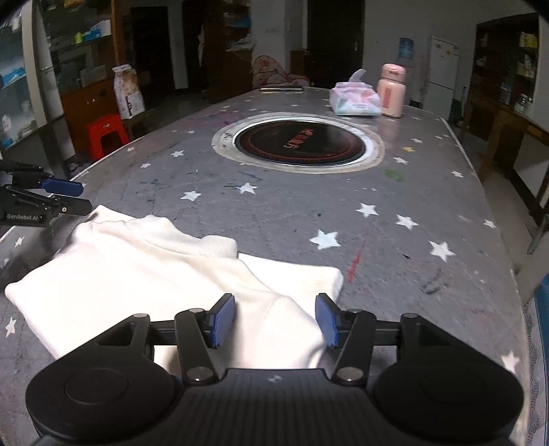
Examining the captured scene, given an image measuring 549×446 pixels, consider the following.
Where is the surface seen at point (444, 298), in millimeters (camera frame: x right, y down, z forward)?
(146, 53, 179)

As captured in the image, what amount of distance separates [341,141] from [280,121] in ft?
0.52

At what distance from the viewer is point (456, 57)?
96.58 inches

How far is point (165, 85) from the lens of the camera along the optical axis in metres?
3.78

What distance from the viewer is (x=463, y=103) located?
2.98m

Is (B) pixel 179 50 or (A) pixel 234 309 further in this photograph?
(B) pixel 179 50

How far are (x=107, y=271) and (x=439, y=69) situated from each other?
4595mm

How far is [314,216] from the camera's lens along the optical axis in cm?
26.0

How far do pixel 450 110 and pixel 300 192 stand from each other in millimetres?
4457

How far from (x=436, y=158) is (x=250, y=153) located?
346mm

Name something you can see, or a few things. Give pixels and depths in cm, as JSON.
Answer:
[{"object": "tissue pack", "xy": [355, 101], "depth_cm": 52.9}, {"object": "folded white garment", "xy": [144, 274], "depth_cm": 17.4}, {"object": "pink bottle", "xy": [391, 91], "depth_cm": 53.9}, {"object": "grey star-patterned table", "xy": [308, 206], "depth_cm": 27.4}, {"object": "round black hotplate", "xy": [299, 146], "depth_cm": 41.3}, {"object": "red stool", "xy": [104, 125], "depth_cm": 148.0}]

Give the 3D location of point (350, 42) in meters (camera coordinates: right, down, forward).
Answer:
(1.358, -3.456, 3.402)

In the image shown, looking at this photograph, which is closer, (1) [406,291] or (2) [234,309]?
(2) [234,309]

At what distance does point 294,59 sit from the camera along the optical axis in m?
3.50

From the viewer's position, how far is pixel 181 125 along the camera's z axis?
1.739 feet

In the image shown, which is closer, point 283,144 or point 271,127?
point 283,144

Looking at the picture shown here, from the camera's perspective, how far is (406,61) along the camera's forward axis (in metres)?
3.16

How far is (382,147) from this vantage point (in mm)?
415
